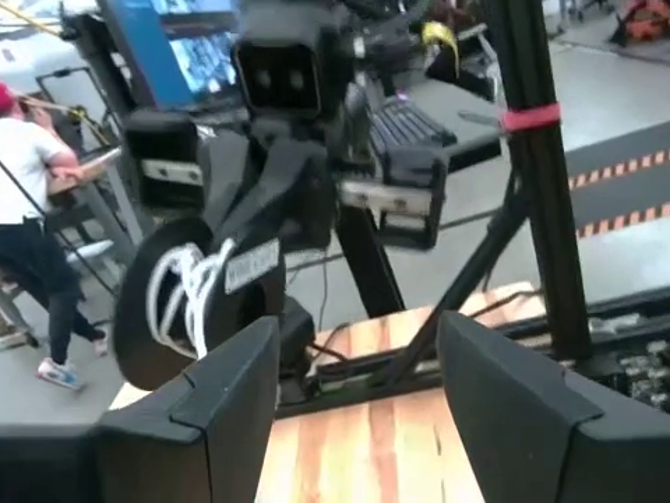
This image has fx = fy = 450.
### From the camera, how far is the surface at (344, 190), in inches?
9.5

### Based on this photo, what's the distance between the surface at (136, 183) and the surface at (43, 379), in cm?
287.6

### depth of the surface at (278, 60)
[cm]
23.1

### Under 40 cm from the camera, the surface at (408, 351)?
no

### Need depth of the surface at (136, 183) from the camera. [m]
0.273

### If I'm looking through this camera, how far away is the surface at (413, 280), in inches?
88.0

